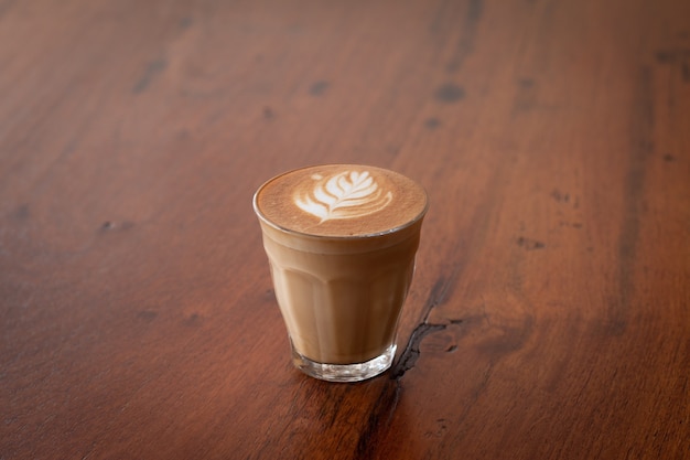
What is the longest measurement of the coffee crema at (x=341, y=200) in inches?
3.3 inches
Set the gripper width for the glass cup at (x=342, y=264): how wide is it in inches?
2.8 inches
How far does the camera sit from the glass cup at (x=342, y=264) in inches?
22.8 inches
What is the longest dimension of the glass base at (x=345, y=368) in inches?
1.9 inches
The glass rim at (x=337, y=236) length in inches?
3.3 inches
